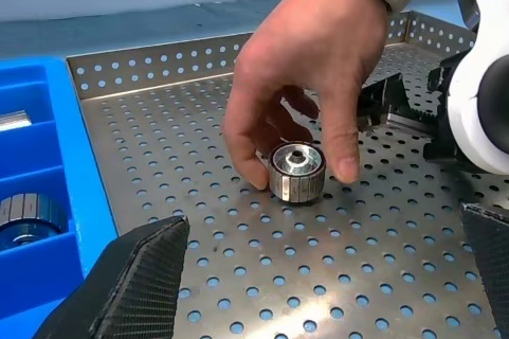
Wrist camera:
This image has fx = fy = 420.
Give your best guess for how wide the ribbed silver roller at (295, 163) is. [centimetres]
Best guess: 4 centimeters.
